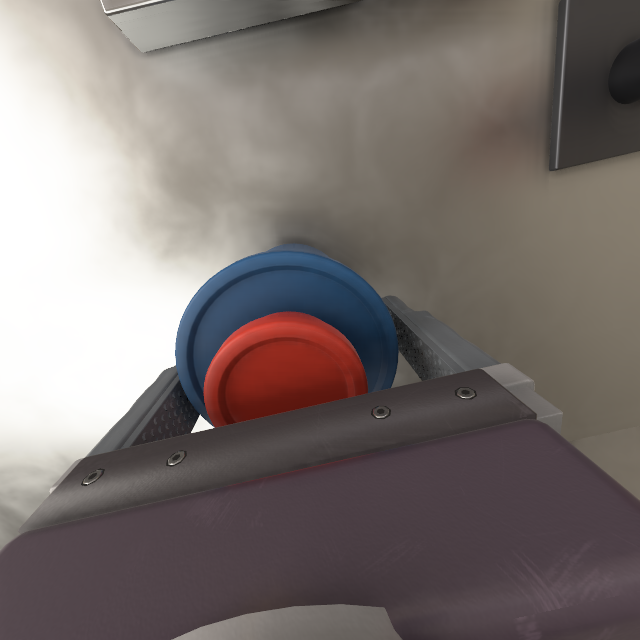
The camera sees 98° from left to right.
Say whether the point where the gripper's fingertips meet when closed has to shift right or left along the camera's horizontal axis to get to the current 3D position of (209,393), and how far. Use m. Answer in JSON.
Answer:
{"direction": "left", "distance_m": 0.023}

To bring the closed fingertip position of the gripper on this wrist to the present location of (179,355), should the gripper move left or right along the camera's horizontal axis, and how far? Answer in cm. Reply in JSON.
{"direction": "left", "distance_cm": 4.4}

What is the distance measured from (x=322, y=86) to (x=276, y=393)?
0.664 feet

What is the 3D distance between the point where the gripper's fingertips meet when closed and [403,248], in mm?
112

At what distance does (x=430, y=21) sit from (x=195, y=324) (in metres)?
0.237

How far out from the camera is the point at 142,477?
0.064 m

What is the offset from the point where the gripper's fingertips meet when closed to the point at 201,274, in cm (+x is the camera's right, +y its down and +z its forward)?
(-8.0, -4.5, 3.5)

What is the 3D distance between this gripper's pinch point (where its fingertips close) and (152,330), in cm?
13.5

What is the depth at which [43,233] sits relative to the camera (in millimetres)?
203

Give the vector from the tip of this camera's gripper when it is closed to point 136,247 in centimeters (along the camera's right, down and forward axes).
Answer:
(-12.5, -6.4, 2.5)

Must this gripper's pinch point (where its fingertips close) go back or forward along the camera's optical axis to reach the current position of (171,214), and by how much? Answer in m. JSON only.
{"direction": "forward", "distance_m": 0.019}

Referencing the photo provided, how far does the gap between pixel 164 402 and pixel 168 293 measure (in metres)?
0.133

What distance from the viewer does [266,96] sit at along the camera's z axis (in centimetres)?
18.5

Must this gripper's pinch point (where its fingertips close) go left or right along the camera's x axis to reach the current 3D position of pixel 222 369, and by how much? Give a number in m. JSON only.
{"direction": "left", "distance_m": 0.018}

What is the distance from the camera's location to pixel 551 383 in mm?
278

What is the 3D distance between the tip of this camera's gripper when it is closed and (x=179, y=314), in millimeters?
113

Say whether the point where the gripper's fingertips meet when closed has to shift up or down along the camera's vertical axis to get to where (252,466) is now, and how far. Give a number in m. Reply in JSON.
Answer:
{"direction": "down", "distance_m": 0.023}

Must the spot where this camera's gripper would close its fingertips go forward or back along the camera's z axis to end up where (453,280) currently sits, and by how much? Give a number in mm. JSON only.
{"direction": "forward", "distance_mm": 51}

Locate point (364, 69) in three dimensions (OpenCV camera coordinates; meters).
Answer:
(0.029, -0.165, 0.184)

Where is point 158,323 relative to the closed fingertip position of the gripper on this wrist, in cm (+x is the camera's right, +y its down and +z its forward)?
(-12.1, -0.6, 4.6)
